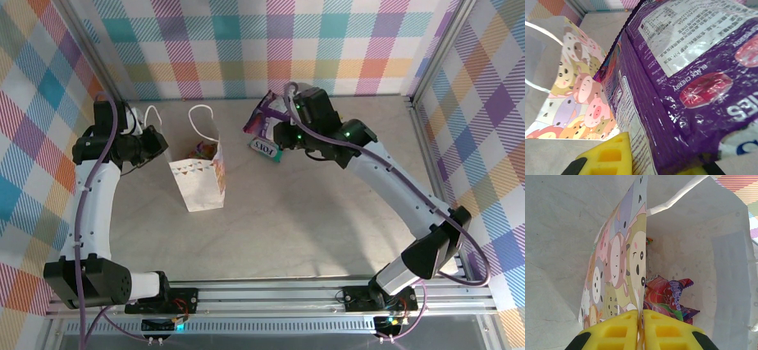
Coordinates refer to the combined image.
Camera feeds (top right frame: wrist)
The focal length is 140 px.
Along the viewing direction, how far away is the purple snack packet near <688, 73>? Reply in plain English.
The distance between the lens and the purple snack packet near <688, 73> is 6.2 cm.

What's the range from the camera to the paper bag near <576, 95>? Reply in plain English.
In camera coordinates, the paper bag near <576, 95> has a depth of 23.2 cm.

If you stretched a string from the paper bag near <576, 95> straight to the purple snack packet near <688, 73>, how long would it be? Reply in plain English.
The distance of the paper bag near <576, 95> from the purple snack packet near <688, 73> is about 21.2 cm.

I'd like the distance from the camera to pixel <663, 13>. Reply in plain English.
Pixel <663, 13> lies at roughly 8.9 cm from the camera.

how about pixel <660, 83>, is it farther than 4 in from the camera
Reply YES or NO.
NO.

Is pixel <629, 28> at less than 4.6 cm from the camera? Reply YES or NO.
NO.

